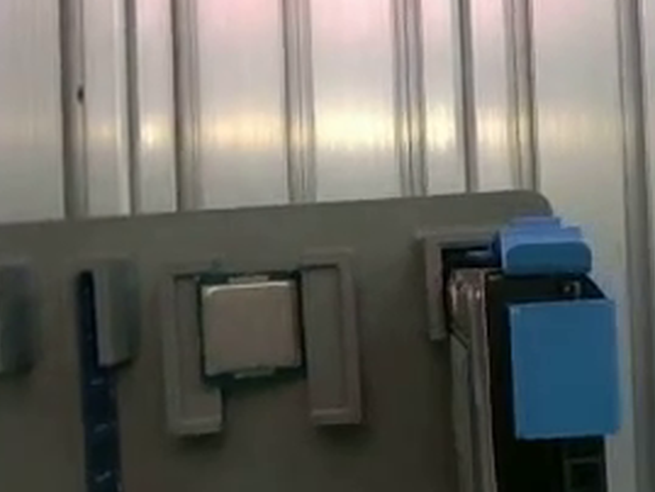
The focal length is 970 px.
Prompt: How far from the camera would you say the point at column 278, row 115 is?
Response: It's 34.8 cm away.

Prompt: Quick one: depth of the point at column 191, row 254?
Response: 33.9 cm, roughly.

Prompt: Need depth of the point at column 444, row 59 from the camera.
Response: Around 34.4 cm.

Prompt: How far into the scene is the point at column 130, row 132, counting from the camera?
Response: It's roughly 35.4 cm from the lens.

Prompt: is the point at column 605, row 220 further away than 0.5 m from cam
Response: No.

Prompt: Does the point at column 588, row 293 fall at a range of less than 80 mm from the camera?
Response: No.

